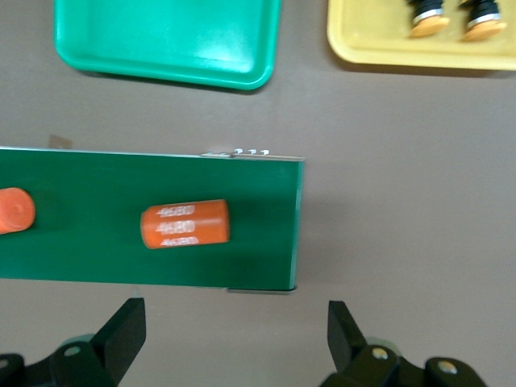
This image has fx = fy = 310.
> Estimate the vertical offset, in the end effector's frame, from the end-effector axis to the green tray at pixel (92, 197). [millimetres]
36 mm up relative to the gripper axis.
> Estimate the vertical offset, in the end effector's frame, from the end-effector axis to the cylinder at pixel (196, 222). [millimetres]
17 mm up relative to the gripper axis.
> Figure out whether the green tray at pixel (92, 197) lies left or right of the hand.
Should be left.
